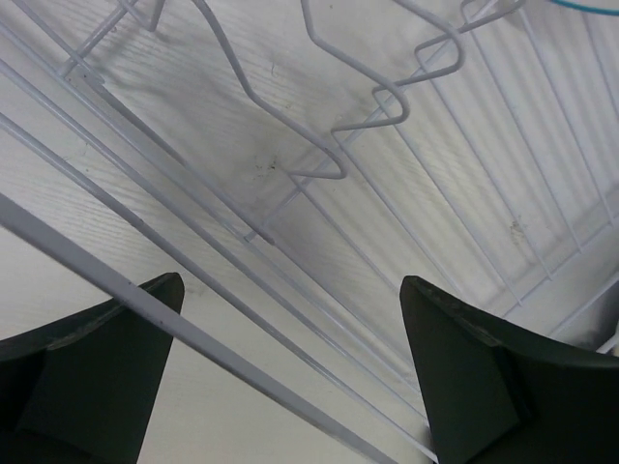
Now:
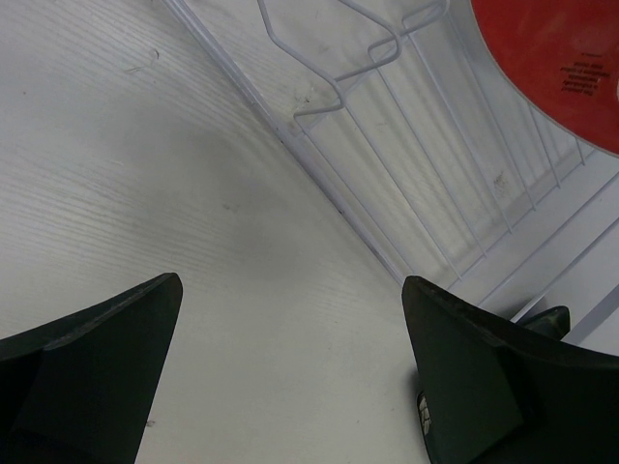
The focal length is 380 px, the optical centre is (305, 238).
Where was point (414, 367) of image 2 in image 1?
[425, 421]
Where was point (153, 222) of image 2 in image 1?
hidden
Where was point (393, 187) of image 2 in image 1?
[383, 245]
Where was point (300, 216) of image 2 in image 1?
[274, 288]
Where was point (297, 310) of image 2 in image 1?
[283, 383]
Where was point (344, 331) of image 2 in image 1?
[340, 397]
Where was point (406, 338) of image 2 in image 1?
[414, 397]
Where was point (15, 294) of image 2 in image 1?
out of view
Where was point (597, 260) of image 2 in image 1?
out of view
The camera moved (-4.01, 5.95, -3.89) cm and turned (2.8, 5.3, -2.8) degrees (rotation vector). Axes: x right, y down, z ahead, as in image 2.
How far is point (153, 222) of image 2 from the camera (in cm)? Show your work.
Same point in image 1: hidden, so can't triangulate
Depth by eye ≈ 24.7 cm
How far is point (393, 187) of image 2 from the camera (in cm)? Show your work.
Same point in image 1: (383, 245)
Lens distortion: small
Without the rotation = (383, 245) rotated by (-2.8, -5.3, 2.8) degrees = (346, 266)
Shift in y = 266 − 187 = 79 px
Pixels from centre = 266 − 238 = 28 px
Depth = (focal length × move down − pixels from centre × move ahead) ÷ shift = (380 × 5.95 − 28 × (-3.89)) ÷ 79 = (2261 − (-108.92)) ÷ 79 = 2369.92 ÷ 79 = 30.0 cm
